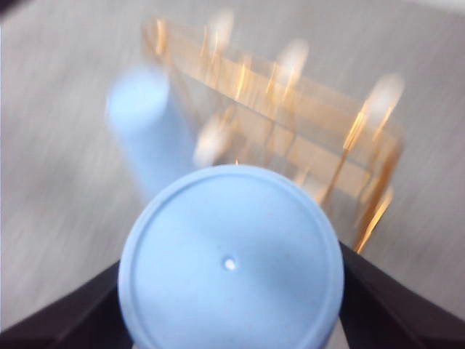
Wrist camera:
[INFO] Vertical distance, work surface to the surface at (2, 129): 0 centimetres
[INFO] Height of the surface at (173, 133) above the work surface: 13 centimetres
